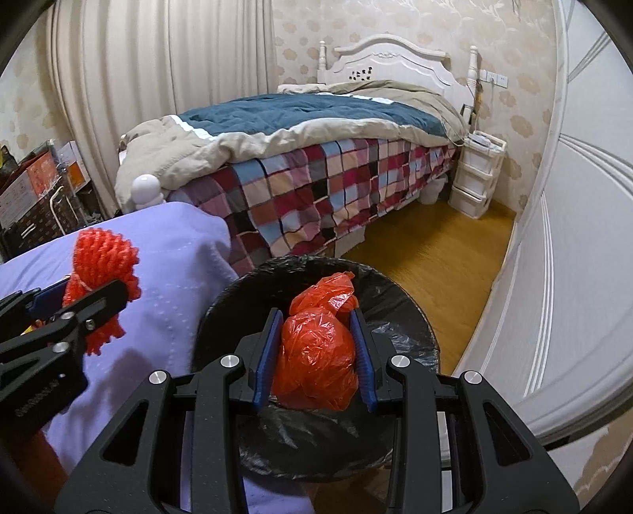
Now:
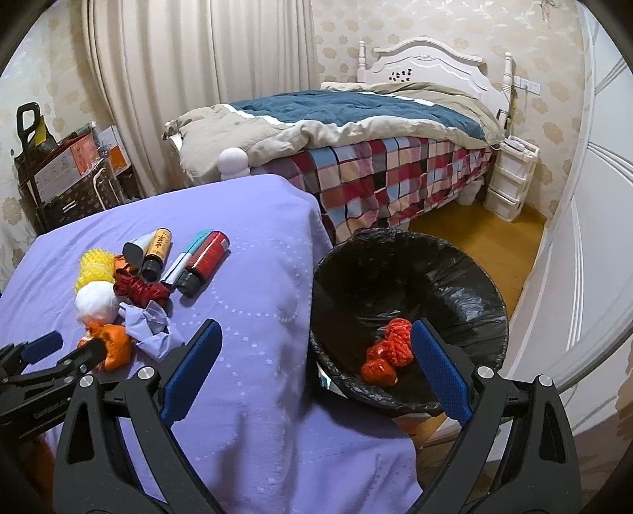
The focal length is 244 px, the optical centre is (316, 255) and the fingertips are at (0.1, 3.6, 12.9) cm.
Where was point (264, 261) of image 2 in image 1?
[132, 316]
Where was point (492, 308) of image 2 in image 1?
[421, 351]
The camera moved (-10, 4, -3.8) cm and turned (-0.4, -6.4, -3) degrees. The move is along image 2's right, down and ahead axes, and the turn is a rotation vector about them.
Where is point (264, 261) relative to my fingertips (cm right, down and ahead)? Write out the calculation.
Same point in image 1: (132, 316)
Lens distortion: too large to triangulate
Depth ≈ 22.8 cm
Right of the camera = (x − centre x) × depth ÷ focal length = (264 − 316) × 22.8 ÷ 244 = -4.9 cm
Down from the camera = (y − centre y) × depth ÷ focal length = (261 − 255) × 22.8 ÷ 244 = 0.6 cm
From the fingertips = (right, down, depth) − fingertips = (-4.9, 0.6, 22.8) − (0.1, 3.6, 12.9) = (-5.0, -3.0, 9.9) cm
Is that point where the fingertips would close? no
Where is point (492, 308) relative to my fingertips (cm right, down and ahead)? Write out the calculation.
Same point in image 1: (421, 351)
Lens distortion: noticeable, but triangulation still works here
Corrected for the turn = (421, 351) rotated by (0.4, 6.4, 3) degrees = (449, 361)
Disparity in y = 361 − 308 = 53 px
Pixels from centre = 361 − 255 = 106 px
Depth = (focal length × move down − pixels from centre × move ahead) ÷ disparity = (244 × 4 − 106 × (-3.8)) ÷ 53 = (976 − (-402.8)) ÷ 53 = 1378.8 ÷ 53 = 26.0 cm
Right of the camera ≈ 23.6 cm
Down from the camera ≈ 7.2 cm
From the fingertips = (right, down, depth) − fingertips = (23.6, 7.2, 26.0) − (0.1, 3.6, 12.9) = (23.5, 3.6, 13.1) cm
Is that point where the fingertips would close? no
